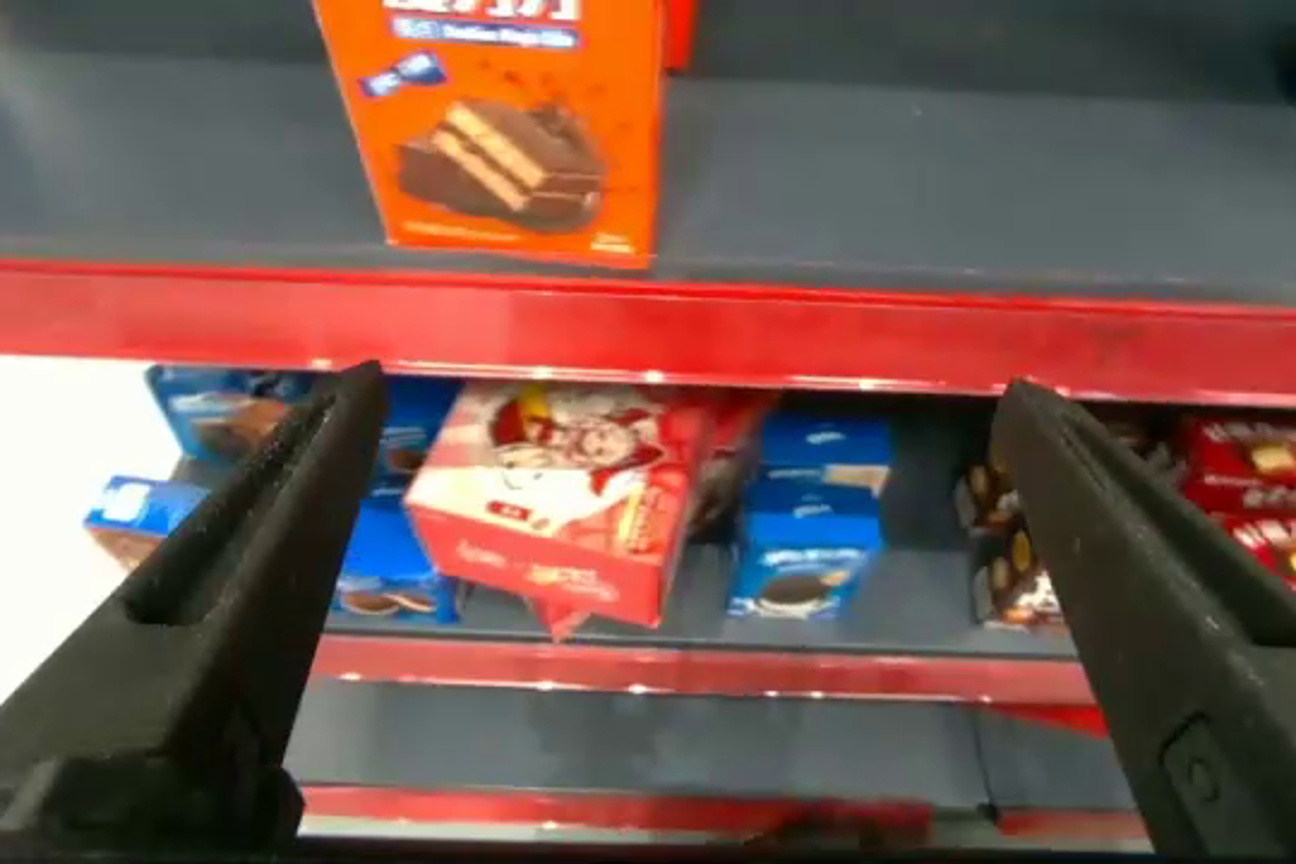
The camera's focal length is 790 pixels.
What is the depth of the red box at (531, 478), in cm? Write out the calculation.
True size: about 15.4 cm
Edges: (431, 454), (685, 516)
Apparent size = sqrt((685 - 431)^2 + (516 - 454)^2) = 261 px
Distance from the camera = focal length * true size / apparent size = 790 * 15.4 / 261 = 46.6 cm
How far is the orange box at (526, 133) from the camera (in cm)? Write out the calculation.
True size: about 9.9 cm
Edges: (356, 133), (656, 133)
Apparent size = 656 - 356 = 300 px
Distance from the camera = focal length * true size / apparent size = 790 * 9.9 / 300 = 26.1 cm
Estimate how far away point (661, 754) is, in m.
0.948
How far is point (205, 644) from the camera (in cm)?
7.6
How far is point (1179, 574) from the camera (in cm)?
8.6
